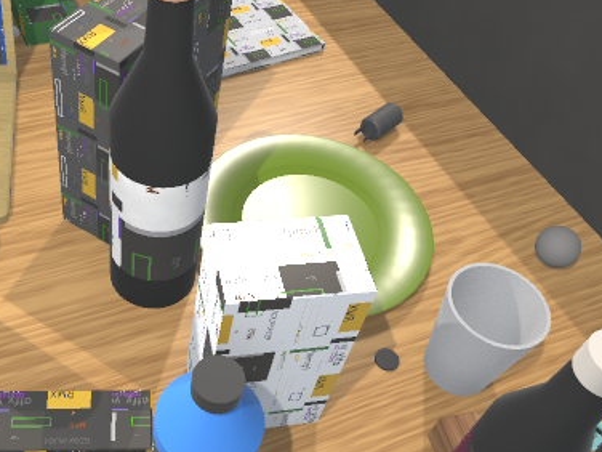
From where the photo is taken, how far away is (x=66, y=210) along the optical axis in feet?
2.116

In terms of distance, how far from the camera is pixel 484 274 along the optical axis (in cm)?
59.9

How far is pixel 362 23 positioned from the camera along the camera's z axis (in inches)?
37.88

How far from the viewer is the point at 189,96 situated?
1.540ft

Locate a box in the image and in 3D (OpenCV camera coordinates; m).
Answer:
[282,308], at (-0.011, 0.049, 0.437)

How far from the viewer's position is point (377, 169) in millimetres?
763

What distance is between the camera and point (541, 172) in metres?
0.919

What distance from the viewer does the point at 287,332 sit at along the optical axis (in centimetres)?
46.0

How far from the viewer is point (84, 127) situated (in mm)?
556
